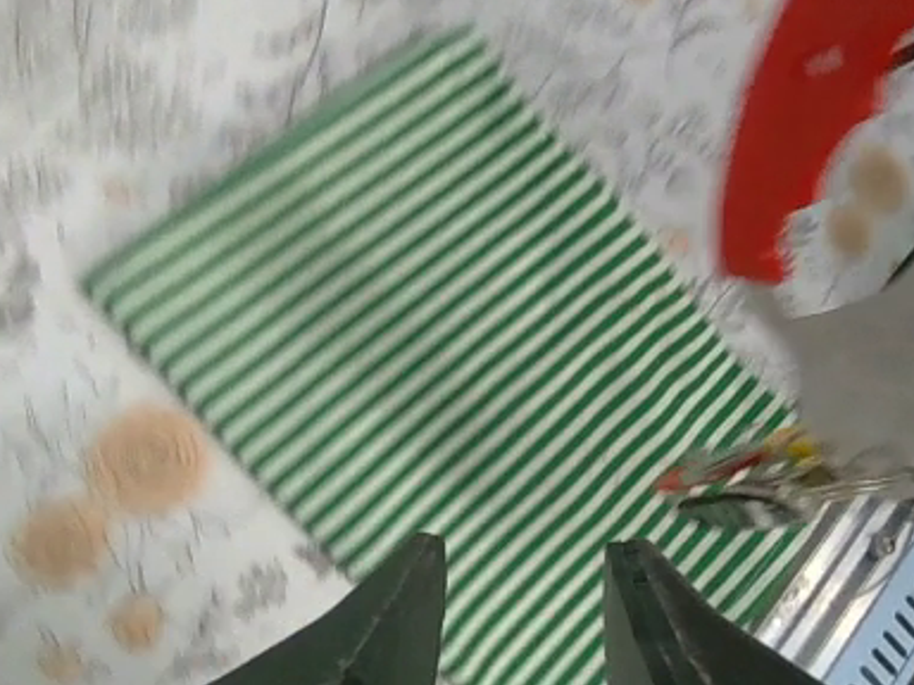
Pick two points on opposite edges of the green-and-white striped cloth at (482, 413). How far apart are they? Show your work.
Physical size ≈ 18.7 cm
Edge pixels: (331, 551), (657, 254)
Apparent size = √((657 − 331)² + (551 − 254)²) = 441 px
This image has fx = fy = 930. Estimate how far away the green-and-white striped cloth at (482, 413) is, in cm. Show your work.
Depth = focal length × physical size ÷ apparent size = 930 × 18.7 ÷ 441 = 39.4 cm
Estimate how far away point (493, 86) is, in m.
0.40
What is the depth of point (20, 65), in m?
0.34
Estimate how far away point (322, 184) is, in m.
0.37
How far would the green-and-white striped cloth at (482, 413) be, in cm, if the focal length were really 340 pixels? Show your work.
Depth = focal length × physical size ÷ apparent size = 340 × 18.7 ÷ 441 = 14.4 cm
